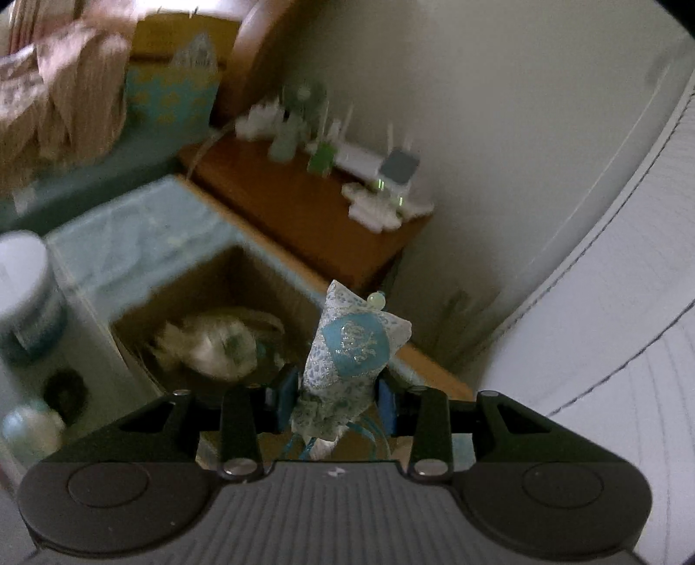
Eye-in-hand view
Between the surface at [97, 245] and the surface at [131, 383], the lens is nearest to the surface at [131, 383].
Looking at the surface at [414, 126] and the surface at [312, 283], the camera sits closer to the surface at [312, 283].
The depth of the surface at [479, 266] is 31.2 inches.
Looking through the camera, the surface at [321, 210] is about 23.0 inches away.
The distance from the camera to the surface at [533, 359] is 19.8 inches.
